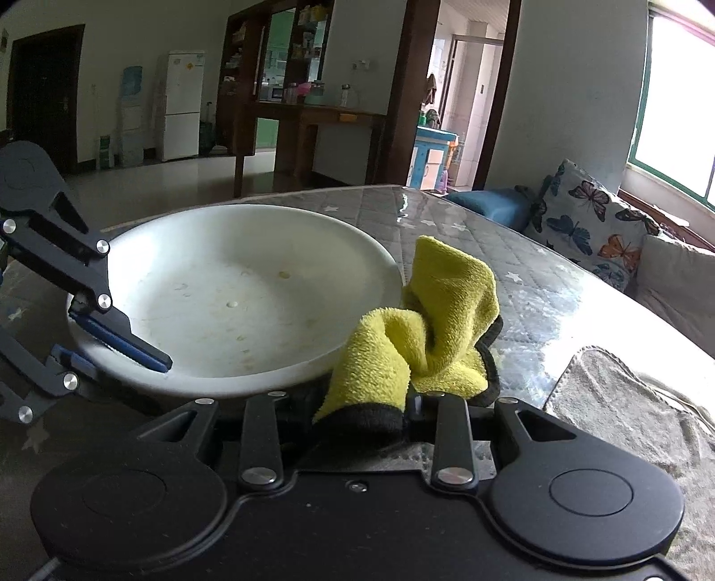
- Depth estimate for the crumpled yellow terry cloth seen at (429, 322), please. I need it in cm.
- Approximately 15.6 centimetres
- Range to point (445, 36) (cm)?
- Approximately 289.1 centimetres
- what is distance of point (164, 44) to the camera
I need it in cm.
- Approximately 268.7 centimetres
